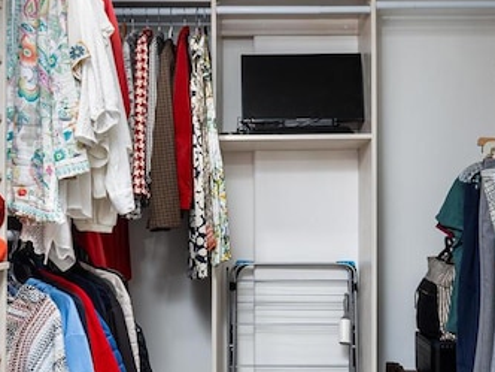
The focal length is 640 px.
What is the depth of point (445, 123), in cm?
309.7
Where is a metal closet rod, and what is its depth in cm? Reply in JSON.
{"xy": [377, 5], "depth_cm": 301.3}
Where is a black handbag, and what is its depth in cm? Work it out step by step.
Position in the image: (436, 293)
Endpoints: (427, 336), (448, 238)
Span in pixels = √((448 − 427)² + (336 − 238)²) = 100 px
Physical span ≈ 42.8 cm
Distance from the camera = focal length × physical span ÷ span in pixels = 640 × 42.8 ÷ 100 = 273.9 cm
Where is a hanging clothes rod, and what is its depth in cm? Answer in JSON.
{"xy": [459, 3], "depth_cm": 295.4}
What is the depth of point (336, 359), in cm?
305.0
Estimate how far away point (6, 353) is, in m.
1.974
